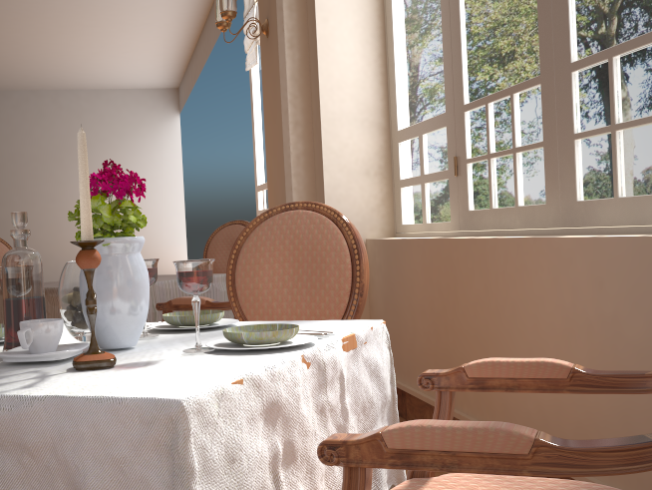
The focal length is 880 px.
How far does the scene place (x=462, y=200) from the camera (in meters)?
3.53

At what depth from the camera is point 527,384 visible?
4.71ft

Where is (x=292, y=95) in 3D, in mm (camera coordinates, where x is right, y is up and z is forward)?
(-169, 755, 4469)

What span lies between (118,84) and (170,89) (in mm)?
1221

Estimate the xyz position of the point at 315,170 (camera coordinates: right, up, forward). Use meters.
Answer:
(-0.05, 0.38, 4.48)

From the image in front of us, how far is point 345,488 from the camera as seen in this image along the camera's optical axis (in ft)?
3.41

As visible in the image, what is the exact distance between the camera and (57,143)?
18.0 meters

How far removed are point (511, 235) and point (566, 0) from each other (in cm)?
83

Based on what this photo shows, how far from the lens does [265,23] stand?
4.72 meters

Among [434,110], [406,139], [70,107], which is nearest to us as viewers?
[434,110]

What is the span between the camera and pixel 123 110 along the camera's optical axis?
60.1 ft

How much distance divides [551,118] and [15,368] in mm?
2011

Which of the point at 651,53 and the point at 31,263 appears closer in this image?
the point at 31,263

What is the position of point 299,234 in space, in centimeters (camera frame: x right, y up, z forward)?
(-7, 3, 227)

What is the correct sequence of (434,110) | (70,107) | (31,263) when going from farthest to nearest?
(70,107) > (434,110) > (31,263)

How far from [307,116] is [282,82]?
0.21 metres

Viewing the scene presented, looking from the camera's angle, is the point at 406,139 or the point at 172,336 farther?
the point at 406,139

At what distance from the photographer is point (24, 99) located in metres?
17.9

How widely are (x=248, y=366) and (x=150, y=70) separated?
16.0 meters

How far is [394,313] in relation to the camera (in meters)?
3.98

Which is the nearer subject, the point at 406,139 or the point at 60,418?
the point at 60,418

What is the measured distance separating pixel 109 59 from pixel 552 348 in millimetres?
13932

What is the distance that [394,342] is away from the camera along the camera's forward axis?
13.1 ft
